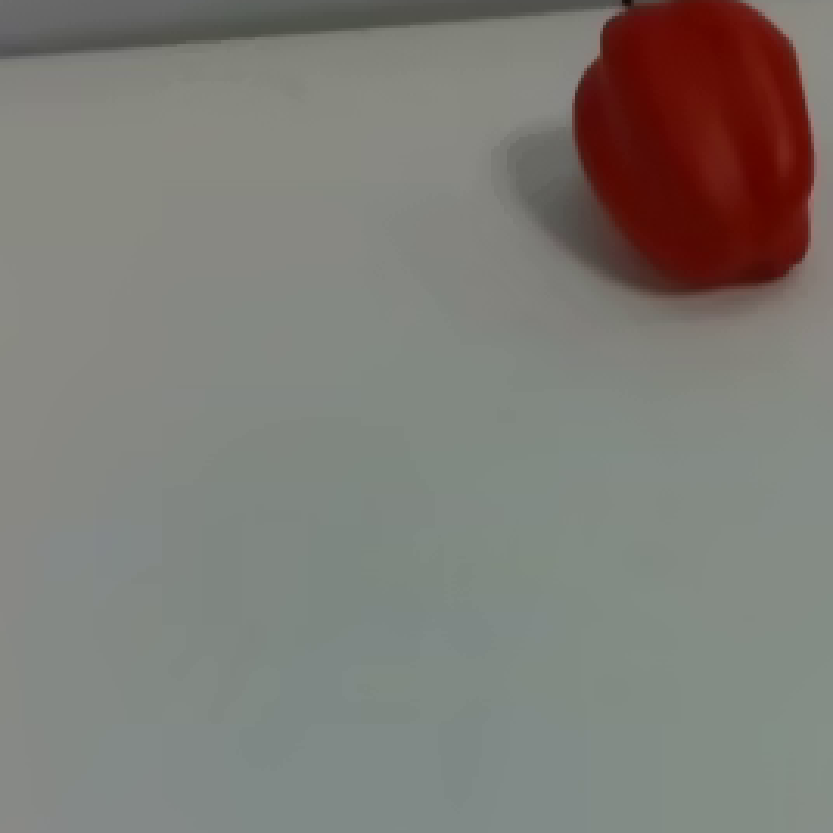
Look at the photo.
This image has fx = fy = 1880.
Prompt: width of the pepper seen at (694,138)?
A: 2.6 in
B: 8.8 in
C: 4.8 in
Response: A

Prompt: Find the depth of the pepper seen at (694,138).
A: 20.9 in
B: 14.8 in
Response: A

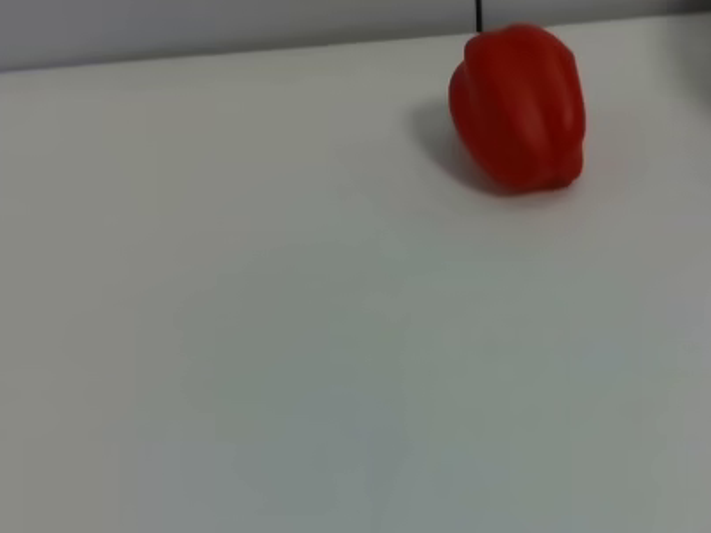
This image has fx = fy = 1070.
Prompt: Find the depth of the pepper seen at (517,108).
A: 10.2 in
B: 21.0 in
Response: B

